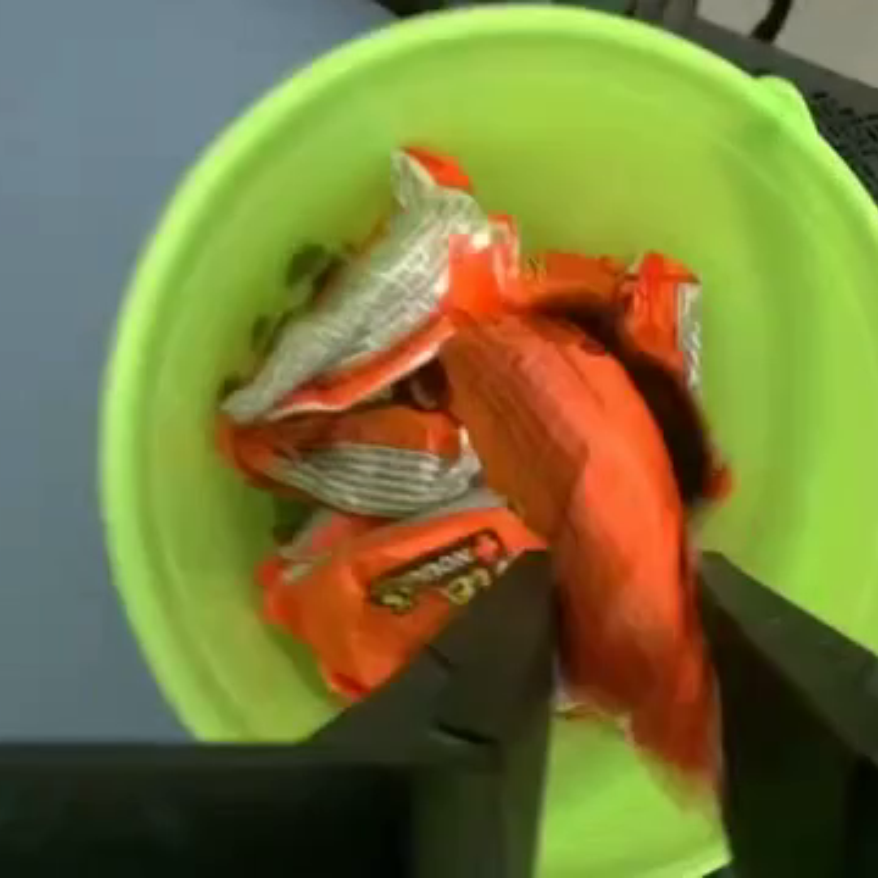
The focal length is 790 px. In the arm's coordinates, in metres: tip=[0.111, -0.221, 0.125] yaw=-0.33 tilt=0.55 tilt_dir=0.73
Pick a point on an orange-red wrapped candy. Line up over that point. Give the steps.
Orange-red wrapped candy: pixel (584, 498)
Going straight down, the gripper lands at: (459, 554)
Gap right in the image ≈ -0.012 m, ignoring height (the point only appears right of the landing spot because of the viewpoint)
Gap up in the image ≈ 0.011 m
Image right, in the arm's axes = (cos(yaw), sin(yaw)) = (cos(-0.33), sin(-0.33)) = (0.946, -0.324)
Image up, in the arm's axes = (-sin(yaw), cos(yaw)) = (0.324, 0.946)
Move = gap right × image right + gap up × image up = -0.012 × (0.946, -0.324) + 0.011 × (0.324, 0.946) = (-0.008, 0.014) m
New position = tip + move = (0.111, -0.221) + (-0.008, 0.014) = (0.103, -0.207) m
Distance to move = √((-0.008)² + 0.014²) = 0.016 m
Lined up before moving (within 0.02 m)? 0.016 < 0.02, so yes
